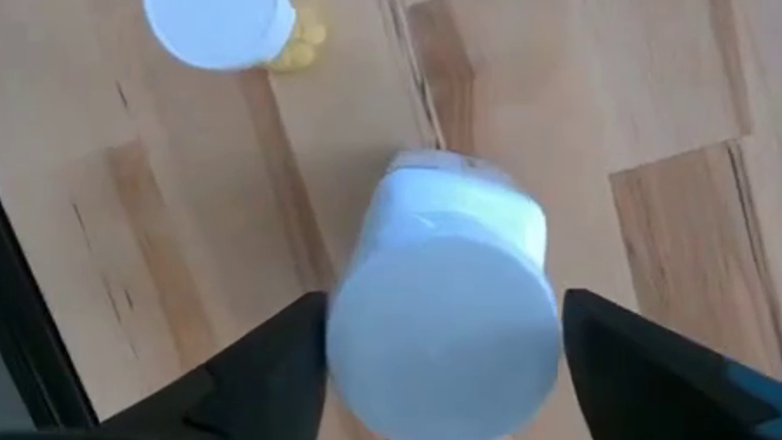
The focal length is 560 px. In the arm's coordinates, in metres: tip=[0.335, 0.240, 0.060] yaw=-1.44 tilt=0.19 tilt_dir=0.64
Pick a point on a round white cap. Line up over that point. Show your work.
Round white cap: pixel (444, 334)
Going straight down, the gripper lands at: (458, 313)
Error right in the picture ≈ -0.003 m
Error up in the picture ≈ 0.003 m
Picture right, in the arm's axes = (cos(yaw), sin(yaw)) = (cos(-1.44), sin(-1.44)) = (0.130, -0.991)
Picture up, in the arm's axes = (-sin(yaw), cos(yaw)) = (0.991, 0.130)
Move = error right · picture right + error up · picture up = -0.003 · (0.130, -0.991) + 0.003 · (0.991, 0.130) = (0.003, 0.003) m
New position = tip + move = (0.335, 0.240) + (0.003, 0.003) = (0.338, 0.243) m
Distance to move = √(0.003² + 0.003²) = 0.004 m
Lined up before the move (within 0.02 m)? 0.004 < 0.02, so yes
